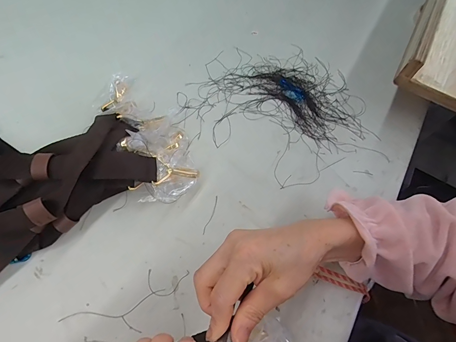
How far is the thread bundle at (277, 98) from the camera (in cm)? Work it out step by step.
Endpoints: (176, 97), (365, 107)
Physical size ≈ 31.4 cm
Size in pixels = √((365 - 176)² + (107 - 97)²) = 189 px
Focal length ≈ 290 px
Depth = focal length · physical size / size in pixels = 290 · 31.4 / 189 = 48.2 cm
